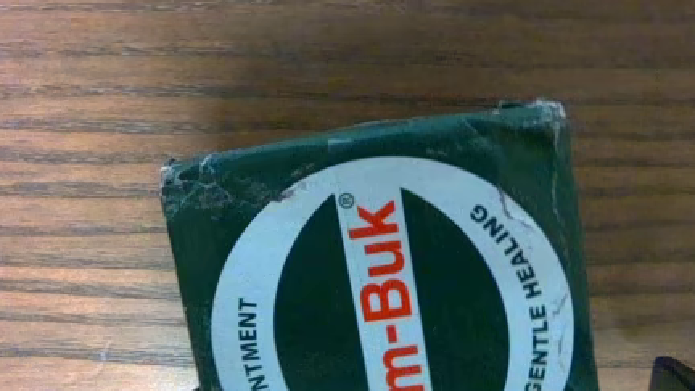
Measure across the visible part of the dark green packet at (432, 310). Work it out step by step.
Physical size ≈ 5.7 cm
Opposite edges: (193, 344), (585, 290)
Apparent size = √((585 − 193)² + (344 − 290)²) = 396 px
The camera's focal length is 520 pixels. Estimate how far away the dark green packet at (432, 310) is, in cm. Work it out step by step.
Depth = focal length × physical size / apparent size = 520 × 5.7 / 396 = 7.5 cm
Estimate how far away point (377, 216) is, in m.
0.07
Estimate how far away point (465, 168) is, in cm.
7.5
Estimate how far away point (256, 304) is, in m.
0.07
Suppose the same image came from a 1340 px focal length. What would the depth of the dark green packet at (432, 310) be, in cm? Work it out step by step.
Depth = focal length × physical size / apparent size = 1340 × 5.7 / 396 = 19.3 cm
